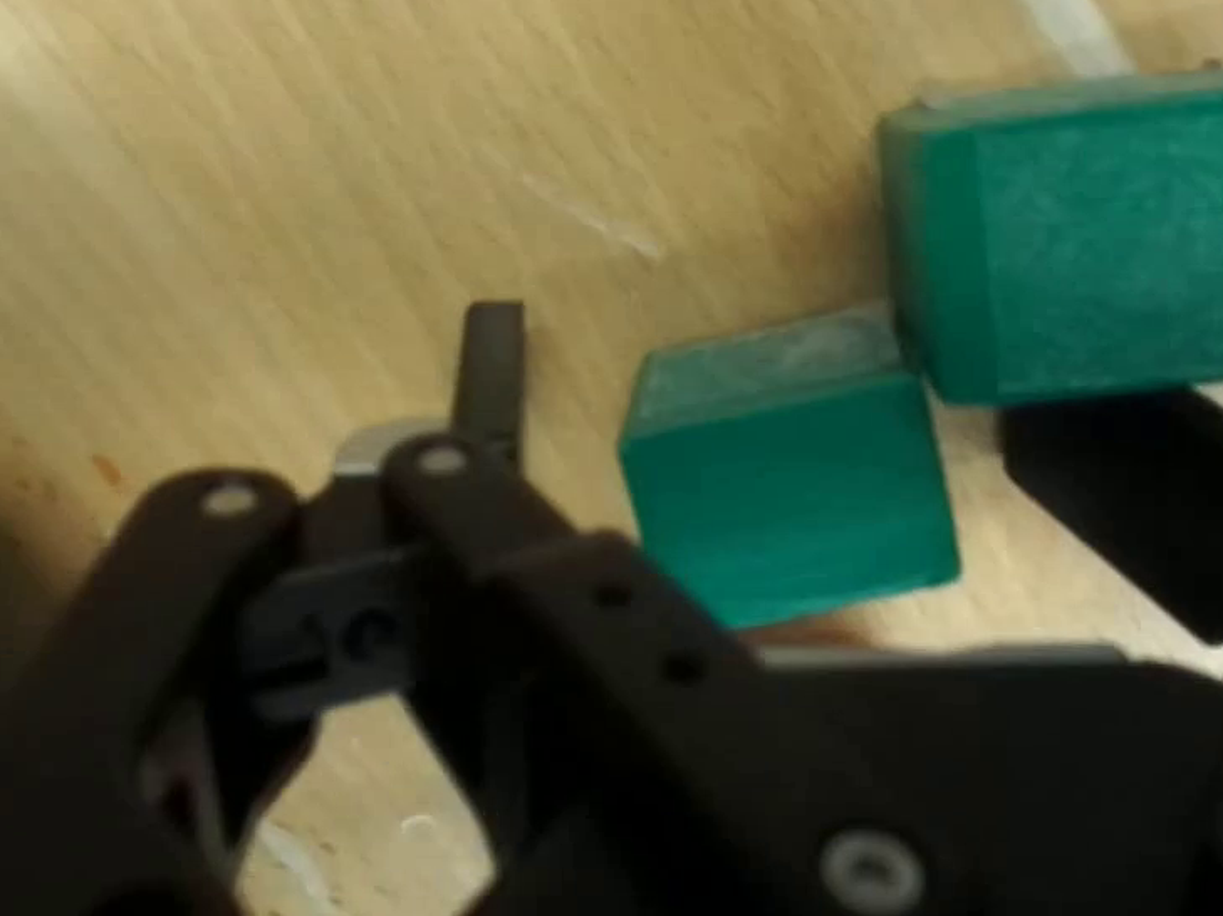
Tell me if the green block seen at x=789, y=489 is wider than 2 cm. Reply YES or NO.
Answer: YES
how far away is the green block seen at x=789, y=489 from the camera in this shot
In cm, please. Number only.
Answer: 12.9
